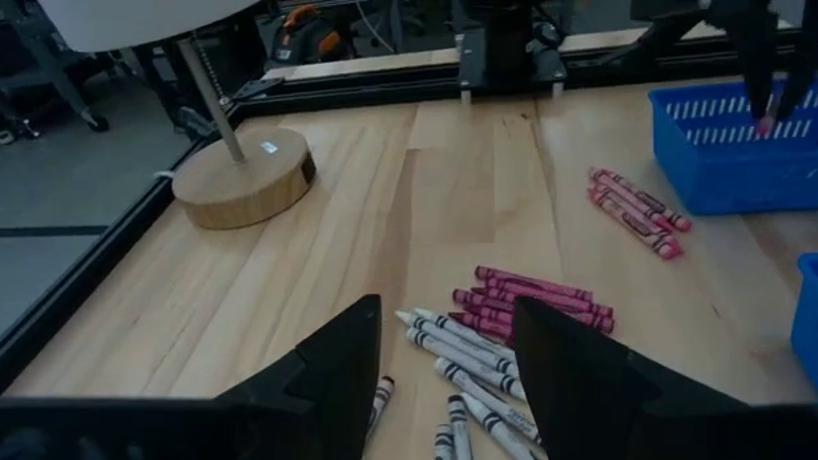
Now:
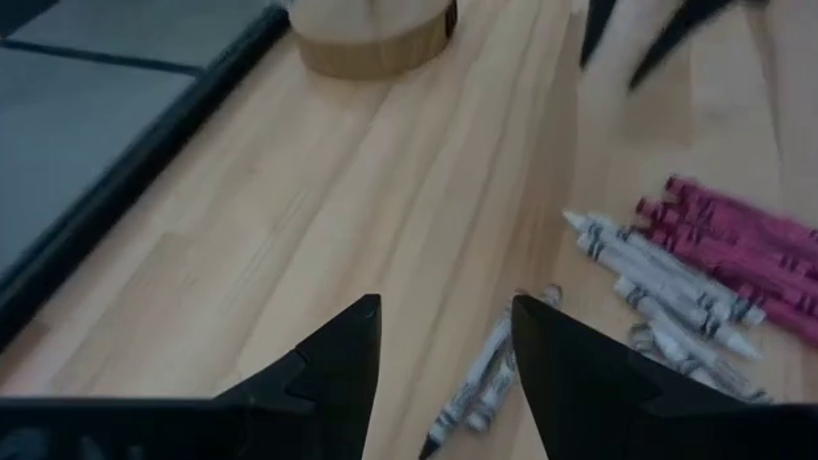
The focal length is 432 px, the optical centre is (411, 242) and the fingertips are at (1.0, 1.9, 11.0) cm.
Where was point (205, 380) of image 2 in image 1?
out of view
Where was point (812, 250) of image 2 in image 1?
[576, 306]
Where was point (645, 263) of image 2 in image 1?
[457, 343]
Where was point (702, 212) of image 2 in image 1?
[500, 291]
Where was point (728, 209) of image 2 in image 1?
[518, 285]
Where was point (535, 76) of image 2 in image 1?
[378, 204]
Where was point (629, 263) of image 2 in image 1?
[445, 345]
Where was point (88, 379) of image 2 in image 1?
out of view
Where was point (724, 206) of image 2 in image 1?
[515, 284]
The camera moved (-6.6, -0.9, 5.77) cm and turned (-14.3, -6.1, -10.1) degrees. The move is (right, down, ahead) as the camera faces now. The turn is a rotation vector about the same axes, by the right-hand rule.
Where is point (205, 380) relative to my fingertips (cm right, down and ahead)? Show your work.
Same point in image 1: out of view, so can't triangulate
Depth ≈ 21.2 cm
Right of the camera ≈ -10.2 cm
Down from the camera ≈ 6.9 cm
From the fingertips = (right, down, depth) - fingertips = (-10.2, 6.9, 21.2) - (1.0, 1.9, 11.0) = (-11.2, 5.0, 10.2) cm
If I closed now, would that point be between the fingertips? no
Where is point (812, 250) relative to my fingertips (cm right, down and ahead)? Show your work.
Same point in image 1: (576, 306)
Lens distortion: small
Without the rotation = (576, 306) rotated by (14.3, 6.1, 10.1) degrees = (623, 232)
Parallax in x = 623 - 812 = -189 px
Pixels from centre = 623 - 411 = 212 px
Depth = (focal length * move right - pixels from centre * move ahead) / parallax = (432 * (-6.6) - 212 * 5.77) / (-189) = (-2851.2 - 1223.24) / (-189) = -4074.44 / (-189) = 21.6 cm
Right of the camera ≈ 20.3 cm
Down from the camera ≈ 0.4 cm
From the fingertips = (right, down, depth) - fingertips = (20.3, 0.4, 21.6) - (1.0, 1.9, 11.0) = (19.3, -1.5, 10.6) cm
If I closed now, would that point be between the fingertips? no
